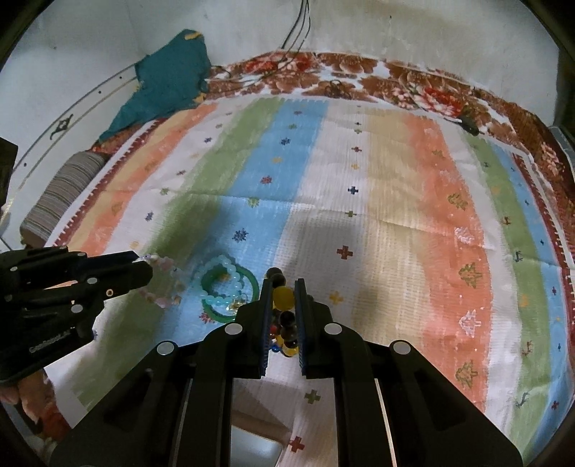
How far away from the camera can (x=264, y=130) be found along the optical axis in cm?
45.3

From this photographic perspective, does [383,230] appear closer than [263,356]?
No

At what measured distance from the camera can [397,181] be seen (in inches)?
12.86

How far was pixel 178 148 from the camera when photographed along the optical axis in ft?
1.517

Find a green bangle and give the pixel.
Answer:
(252, 278)

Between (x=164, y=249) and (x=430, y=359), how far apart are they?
386mm

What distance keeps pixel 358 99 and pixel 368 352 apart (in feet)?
2.126

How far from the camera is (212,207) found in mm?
338

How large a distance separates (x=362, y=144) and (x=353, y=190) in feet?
0.450

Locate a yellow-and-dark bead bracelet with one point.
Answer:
(282, 297)

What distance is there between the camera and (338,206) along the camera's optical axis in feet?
1.012

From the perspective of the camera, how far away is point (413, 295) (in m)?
0.226

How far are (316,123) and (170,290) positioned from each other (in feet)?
1.438

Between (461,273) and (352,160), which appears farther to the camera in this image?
(352,160)

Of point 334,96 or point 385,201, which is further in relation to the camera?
point 334,96

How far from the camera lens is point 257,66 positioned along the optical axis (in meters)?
0.692

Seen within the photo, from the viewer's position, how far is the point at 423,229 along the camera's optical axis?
271 millimetres

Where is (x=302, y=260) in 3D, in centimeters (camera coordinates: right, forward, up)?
(1.9, 26.8, -3.1)

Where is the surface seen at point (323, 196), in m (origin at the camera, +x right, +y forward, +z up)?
(0.055, 0.323, 0.057)
